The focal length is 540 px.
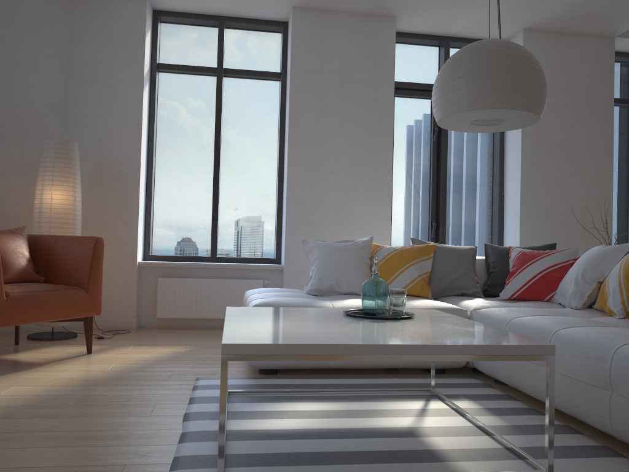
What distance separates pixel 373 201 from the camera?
5124mm

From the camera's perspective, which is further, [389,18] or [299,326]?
[389,18]

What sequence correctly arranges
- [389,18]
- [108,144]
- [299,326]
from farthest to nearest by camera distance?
[389,18]
[108,144]
[299,326]

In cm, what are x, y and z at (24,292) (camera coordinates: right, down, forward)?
(-170, 33, 320)

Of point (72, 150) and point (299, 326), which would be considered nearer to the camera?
point (299, 326)

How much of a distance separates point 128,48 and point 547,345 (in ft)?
14.4

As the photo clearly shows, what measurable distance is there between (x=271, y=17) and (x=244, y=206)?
6.10ft

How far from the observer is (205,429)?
7.08ft

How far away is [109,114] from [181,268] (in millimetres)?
1501

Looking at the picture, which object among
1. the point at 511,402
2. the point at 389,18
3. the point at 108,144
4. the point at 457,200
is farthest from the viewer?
the point at 457,200

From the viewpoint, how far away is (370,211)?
16.8 ft

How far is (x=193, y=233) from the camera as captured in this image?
210 inches

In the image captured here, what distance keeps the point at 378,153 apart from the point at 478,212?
4.59 ft

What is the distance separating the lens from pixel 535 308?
3432mm

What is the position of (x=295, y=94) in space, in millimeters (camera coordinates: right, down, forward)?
(-179, -1310, 5040)

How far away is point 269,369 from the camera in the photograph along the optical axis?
10.5 ft

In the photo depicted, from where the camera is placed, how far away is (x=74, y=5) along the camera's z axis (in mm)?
4772

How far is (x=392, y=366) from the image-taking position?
10.7ft

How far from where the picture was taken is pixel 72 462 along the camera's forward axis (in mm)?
1831

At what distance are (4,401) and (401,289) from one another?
1.92 meters

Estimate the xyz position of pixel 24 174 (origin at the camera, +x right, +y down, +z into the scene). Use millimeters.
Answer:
(-2374, -501, 4465)

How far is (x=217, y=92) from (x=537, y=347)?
4.24 meters

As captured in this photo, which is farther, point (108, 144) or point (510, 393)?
point (108, 144)
